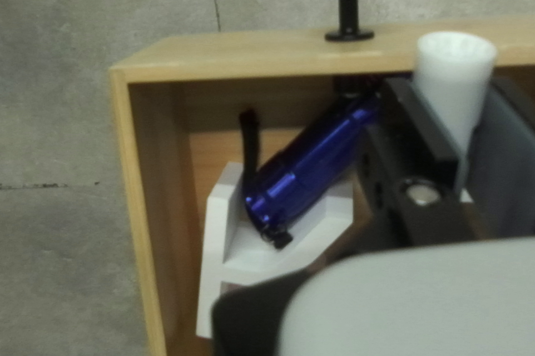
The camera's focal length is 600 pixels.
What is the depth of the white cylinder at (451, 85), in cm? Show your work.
Actual size ≈ 1.8 cm
Endpoints: (413, 74), (483, 96)
Size in the image = √((483 - 413)² + (96 - 74)²) = 73 px
Distance from the camera = focal length × actual size / size in the image = 600 × 1.8 / 73 = 14.8 cm
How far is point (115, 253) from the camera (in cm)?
41.4
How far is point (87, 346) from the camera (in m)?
0.45
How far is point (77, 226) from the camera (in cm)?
41.2
